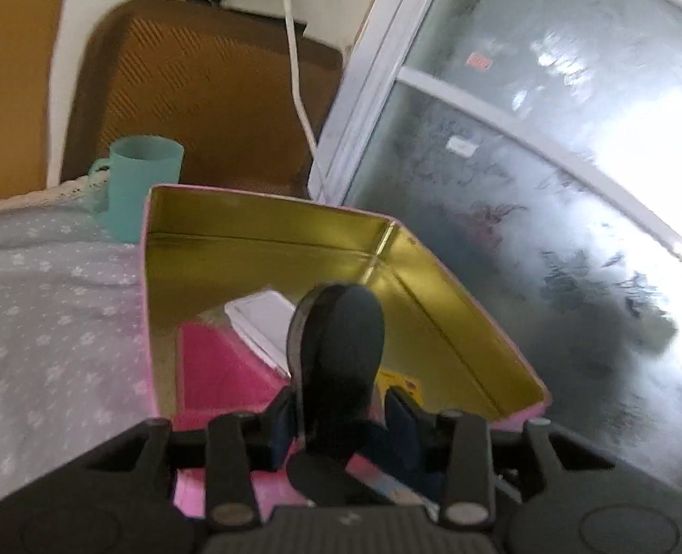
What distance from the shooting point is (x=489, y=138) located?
44.8 centimetres

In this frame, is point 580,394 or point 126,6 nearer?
point 126,6

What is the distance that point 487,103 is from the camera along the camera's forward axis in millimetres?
436

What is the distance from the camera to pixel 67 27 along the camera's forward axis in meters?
0.245

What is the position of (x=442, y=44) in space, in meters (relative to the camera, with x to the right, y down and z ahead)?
(0.134, -0.314, 0.456)

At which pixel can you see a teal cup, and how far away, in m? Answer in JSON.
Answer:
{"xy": [139, 182], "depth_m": 0.349}

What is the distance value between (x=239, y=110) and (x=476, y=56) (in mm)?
304

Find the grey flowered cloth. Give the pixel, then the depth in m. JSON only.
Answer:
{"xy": [21, 320], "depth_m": 0.243}

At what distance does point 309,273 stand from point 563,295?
0.304 m

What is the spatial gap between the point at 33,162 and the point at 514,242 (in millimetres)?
551

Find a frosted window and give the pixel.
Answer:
(579,178)

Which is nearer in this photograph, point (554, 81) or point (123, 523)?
point (123, 523)

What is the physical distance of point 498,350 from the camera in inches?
13.65

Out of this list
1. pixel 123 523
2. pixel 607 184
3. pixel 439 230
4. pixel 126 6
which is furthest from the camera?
pixel 439 230

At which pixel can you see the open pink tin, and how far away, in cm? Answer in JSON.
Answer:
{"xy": [287, 214], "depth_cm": 43.2}

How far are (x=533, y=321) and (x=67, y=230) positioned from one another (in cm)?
54.7

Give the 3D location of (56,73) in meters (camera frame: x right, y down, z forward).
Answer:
(-0.269, -0.199, 0.266)

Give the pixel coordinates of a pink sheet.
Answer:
(222, 374)

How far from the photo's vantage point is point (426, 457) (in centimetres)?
9.9

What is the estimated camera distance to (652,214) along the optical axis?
1.079 feet

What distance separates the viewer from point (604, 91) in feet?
1.121

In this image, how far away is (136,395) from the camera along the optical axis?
240mm
